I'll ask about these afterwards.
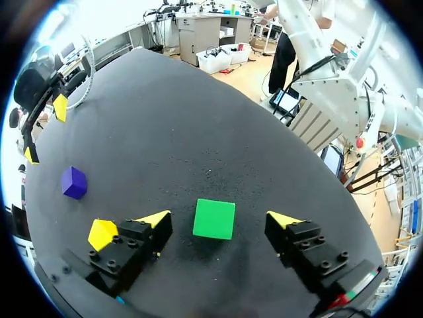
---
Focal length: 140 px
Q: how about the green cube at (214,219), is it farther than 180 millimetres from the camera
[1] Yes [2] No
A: 2
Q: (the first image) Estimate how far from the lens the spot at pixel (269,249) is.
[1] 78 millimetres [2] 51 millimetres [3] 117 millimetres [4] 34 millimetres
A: 3
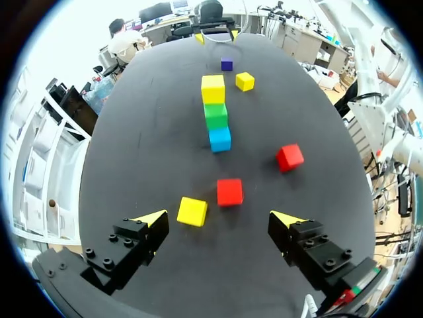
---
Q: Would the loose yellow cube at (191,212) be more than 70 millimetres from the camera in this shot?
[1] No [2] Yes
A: 2
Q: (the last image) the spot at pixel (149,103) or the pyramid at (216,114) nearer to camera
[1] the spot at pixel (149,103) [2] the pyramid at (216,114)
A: 2
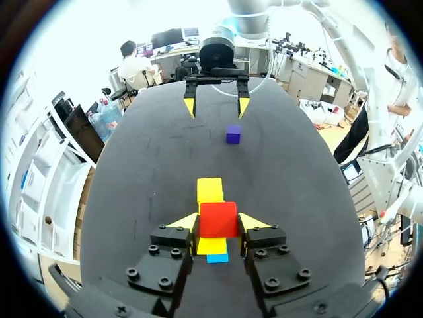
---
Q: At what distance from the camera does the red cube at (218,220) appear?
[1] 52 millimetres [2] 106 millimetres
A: 2
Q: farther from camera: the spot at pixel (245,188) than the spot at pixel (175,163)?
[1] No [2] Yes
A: 1
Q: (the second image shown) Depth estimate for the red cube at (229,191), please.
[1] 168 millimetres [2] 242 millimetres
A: 1
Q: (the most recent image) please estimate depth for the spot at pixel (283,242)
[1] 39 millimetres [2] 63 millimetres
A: 2
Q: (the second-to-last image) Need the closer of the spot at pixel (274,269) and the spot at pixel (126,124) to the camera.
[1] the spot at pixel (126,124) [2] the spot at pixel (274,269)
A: 2
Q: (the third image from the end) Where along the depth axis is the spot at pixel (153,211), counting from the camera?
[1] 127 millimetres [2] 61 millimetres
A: 1
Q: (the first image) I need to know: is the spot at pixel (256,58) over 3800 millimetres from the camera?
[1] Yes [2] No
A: 2
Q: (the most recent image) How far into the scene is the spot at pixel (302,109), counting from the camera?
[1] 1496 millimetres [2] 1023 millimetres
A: 1
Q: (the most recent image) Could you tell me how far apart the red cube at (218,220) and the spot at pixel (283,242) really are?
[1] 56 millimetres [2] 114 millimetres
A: 1
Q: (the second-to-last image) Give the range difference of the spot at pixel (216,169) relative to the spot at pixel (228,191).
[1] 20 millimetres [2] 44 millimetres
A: 2
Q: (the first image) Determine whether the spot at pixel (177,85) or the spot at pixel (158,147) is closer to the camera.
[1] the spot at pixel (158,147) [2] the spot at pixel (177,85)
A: 1
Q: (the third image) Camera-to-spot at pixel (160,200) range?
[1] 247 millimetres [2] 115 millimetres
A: 1
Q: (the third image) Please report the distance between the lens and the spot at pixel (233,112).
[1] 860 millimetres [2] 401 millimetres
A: 2
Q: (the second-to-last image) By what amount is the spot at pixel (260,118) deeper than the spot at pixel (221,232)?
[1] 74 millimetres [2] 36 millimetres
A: 1
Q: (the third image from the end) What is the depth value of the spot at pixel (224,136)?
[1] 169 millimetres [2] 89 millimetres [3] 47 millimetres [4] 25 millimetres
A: 1
